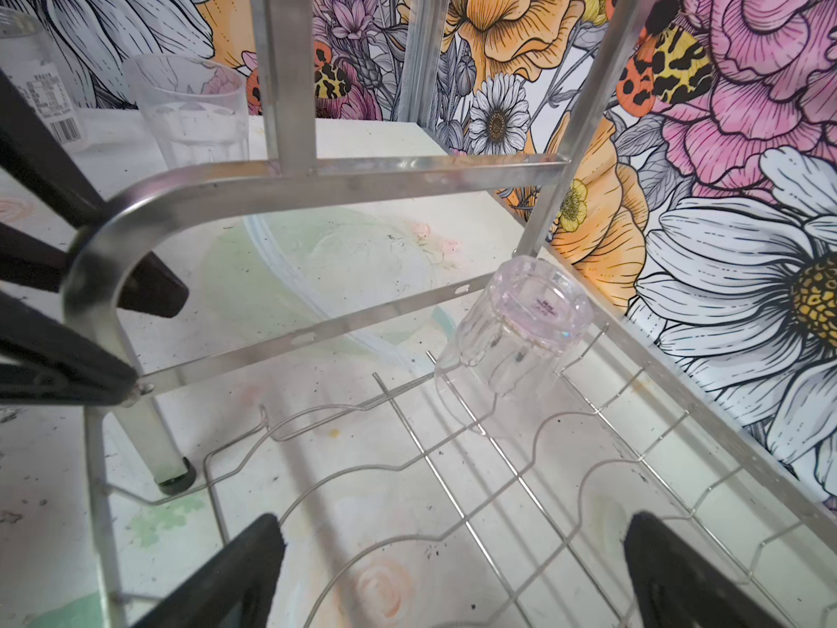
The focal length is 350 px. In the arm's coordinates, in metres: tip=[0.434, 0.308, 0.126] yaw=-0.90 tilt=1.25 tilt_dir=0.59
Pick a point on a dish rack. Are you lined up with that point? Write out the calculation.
Dish rack: at (525, 500)
Where the gripper would land if lowered vertically: (394, 611)
Error right in the image: about 0.078 m
Error up in the image: about 0.057 m
Image right, in the arm's axes = (cos(yaw), sin(yaw)) = (cos(-0.90), sin(-0.90)) = (0.622, -0.783)
Image up, in the arm's axes = (-sin(yaw), cos(yaw)) = (0.783, 0.622)
Move = error right * image right + error up * image up = 0.078 * (0.622, -0.783) + 0.057 * (0.783, 0.622) = (0.093, -0.026) m
Goal = tip + move = (0.434, 0.308) + (0.093, -0.026) = (0.527, 0.282) m
Length of the move = sqrt(0.093^2 + (-0.026)^2) = 0.097 m
Lined up (within 0.02 m)? 0.097 >= 0.02, so no
